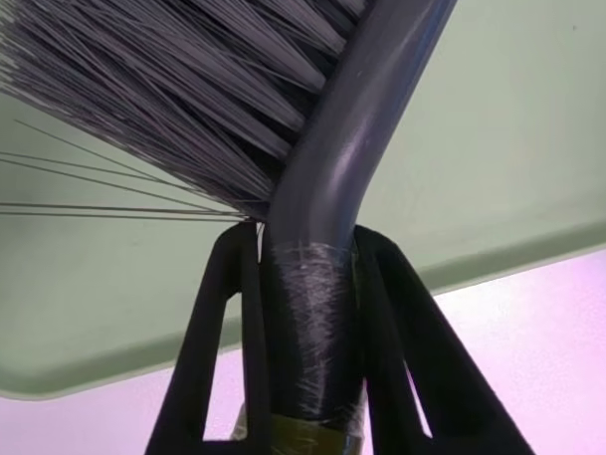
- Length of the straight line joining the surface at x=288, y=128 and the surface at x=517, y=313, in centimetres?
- 20.4 cm
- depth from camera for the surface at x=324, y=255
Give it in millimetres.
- 103 mm
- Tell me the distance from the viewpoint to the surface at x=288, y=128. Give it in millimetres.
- 111 mm
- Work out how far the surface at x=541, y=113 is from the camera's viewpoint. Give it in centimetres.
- 26.7 cm
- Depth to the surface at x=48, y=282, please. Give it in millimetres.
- 228 mm
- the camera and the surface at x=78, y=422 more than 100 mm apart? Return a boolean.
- true
